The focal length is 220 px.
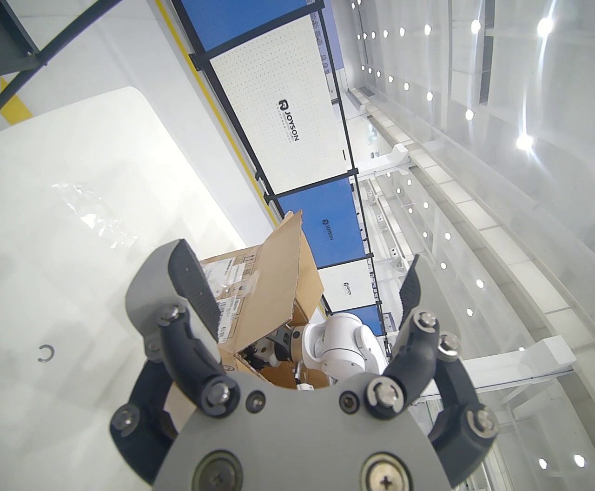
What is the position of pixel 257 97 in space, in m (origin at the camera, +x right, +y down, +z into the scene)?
(-0.450, -1.419, 2.084)

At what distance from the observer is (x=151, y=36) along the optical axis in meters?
1.387

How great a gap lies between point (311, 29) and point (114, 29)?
1.425 meters

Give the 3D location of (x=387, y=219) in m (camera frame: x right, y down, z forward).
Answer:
(2.731, -0.840, 7.268)

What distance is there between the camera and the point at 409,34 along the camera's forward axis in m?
5.593

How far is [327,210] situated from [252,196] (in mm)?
1011

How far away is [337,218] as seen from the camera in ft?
9.813

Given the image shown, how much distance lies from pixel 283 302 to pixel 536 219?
5.994 meters

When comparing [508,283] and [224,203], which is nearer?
[224,203]

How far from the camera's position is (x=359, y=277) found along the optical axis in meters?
3.758

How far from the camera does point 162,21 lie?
1520 mm

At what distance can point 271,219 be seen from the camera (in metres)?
2.842

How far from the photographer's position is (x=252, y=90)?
2.041m

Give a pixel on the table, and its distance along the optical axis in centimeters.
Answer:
(92, 185), 31.2 centimeters

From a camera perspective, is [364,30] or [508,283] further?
[364,30]

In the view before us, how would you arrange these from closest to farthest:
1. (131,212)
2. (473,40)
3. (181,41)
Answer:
(131,212), (181,41), (473,40)

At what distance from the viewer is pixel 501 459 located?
4.305m

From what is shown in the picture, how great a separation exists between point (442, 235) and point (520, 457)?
538.5 cm
